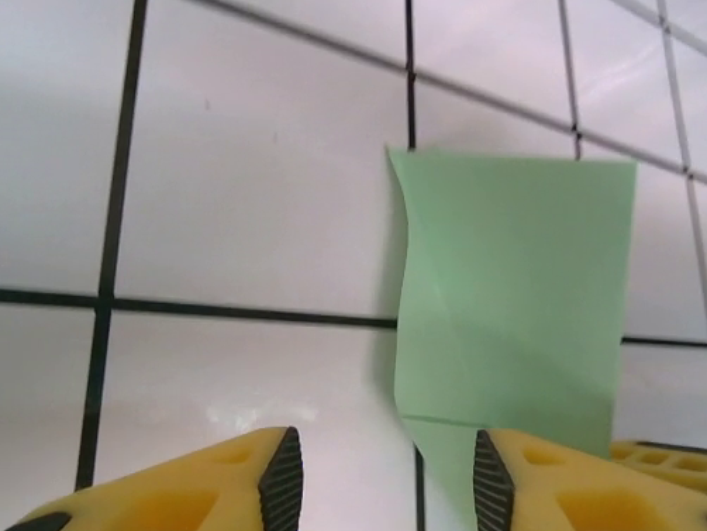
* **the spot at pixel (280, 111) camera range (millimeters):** 185
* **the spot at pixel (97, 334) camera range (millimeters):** 145
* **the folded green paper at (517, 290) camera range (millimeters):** 209
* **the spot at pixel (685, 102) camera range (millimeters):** 332
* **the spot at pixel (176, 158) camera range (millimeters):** 164
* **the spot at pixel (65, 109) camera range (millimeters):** 151
